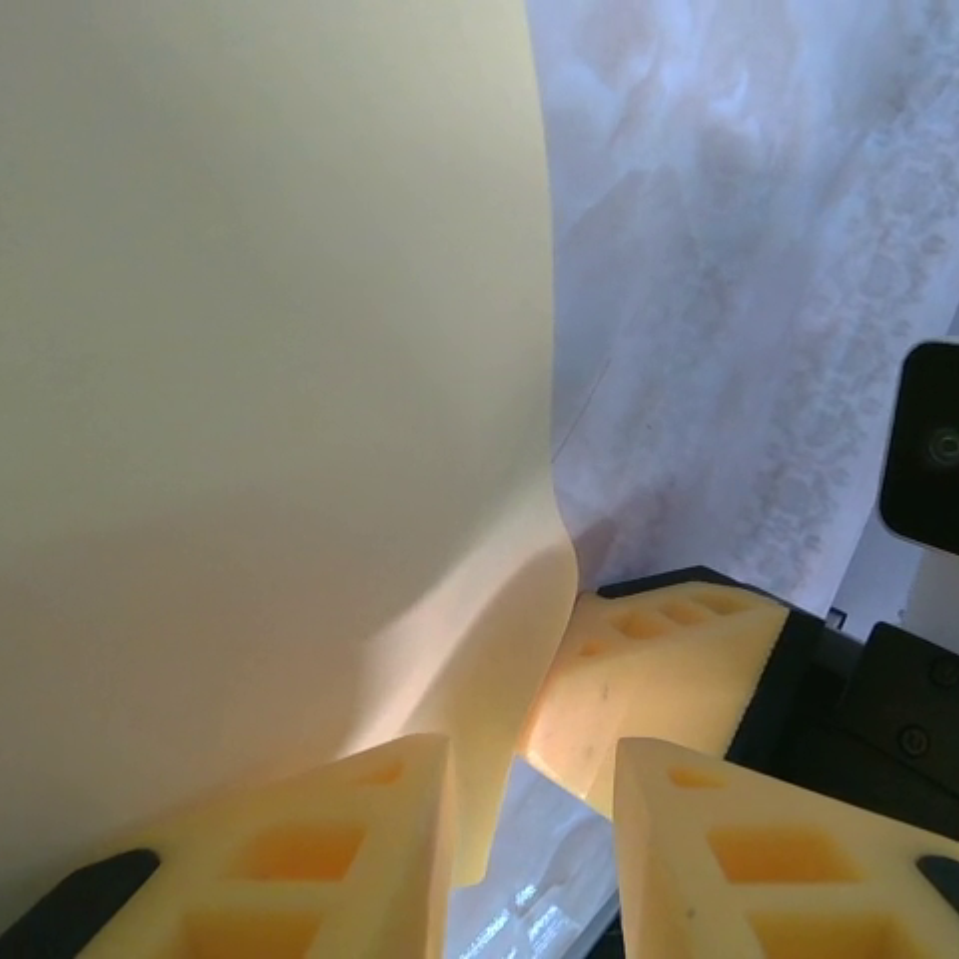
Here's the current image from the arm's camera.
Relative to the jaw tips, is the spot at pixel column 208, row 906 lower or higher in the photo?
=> lower
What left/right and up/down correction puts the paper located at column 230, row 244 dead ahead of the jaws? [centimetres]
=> left 2.5 cm, up 6.2 cm
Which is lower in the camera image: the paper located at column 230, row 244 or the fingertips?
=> the fingertips
